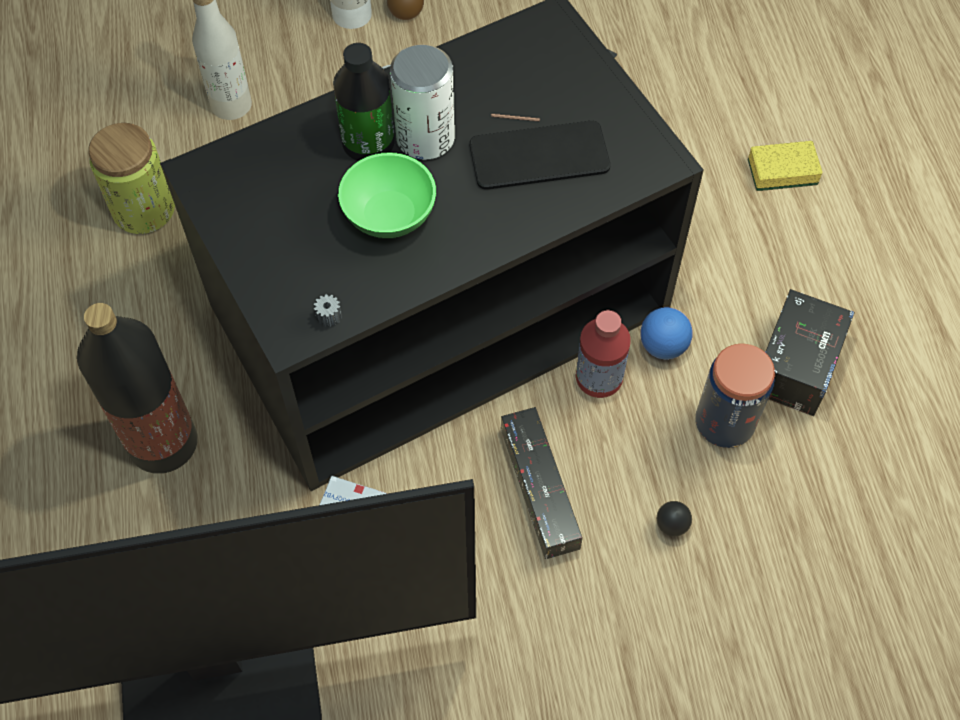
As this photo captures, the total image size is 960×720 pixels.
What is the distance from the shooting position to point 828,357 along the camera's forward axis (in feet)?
5.283

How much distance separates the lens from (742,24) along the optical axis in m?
1.967

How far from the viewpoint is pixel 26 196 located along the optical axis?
181.6 centimetres

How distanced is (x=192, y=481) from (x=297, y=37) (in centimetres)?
73.1

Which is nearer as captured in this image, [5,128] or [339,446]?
[339,446]

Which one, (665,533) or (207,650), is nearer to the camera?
(207,650)

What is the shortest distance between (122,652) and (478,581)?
42.7cm

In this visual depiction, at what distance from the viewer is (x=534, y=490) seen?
155.7 cm

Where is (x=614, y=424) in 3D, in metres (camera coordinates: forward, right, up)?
(1.644, 0.170, -0.082)

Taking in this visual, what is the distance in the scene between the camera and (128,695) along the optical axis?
1.470 metres

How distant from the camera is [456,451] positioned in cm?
162.6

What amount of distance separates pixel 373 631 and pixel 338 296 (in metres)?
0.365

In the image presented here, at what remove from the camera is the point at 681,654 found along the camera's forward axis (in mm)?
1501

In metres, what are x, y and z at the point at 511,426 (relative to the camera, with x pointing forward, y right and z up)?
(1.598, 0.039, -0.082)

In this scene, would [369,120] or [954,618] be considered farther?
[954,618]

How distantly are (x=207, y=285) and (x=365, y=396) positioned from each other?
286mm

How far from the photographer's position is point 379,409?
1640mm

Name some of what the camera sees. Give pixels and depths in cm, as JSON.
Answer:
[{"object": "ball", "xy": [666, 333], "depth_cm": 163.6}, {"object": "jar", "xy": [131, 178], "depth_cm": 167.6}]
